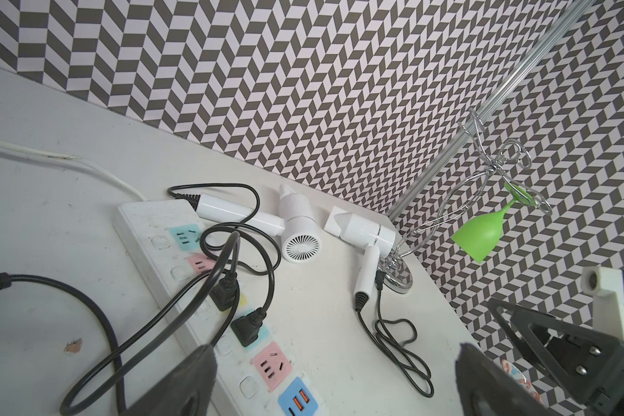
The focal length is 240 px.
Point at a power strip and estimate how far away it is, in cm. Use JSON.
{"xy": [261, 384], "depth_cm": 23.6}
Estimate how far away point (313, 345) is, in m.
0.339
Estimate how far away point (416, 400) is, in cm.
38.0
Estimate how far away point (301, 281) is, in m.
0.413
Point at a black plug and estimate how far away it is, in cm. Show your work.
Position in the image: (244, 326)
Edges: (236, 336), (262, 320)
Size in the image = √((262 − 236)² + (336 − 320)²) = 31 px
True size ≈ 3.3 cm
Distance from the camera = focal length × true size ÷ size in the image = 240 × 3.3 ÷ 31 = 25.5 cm
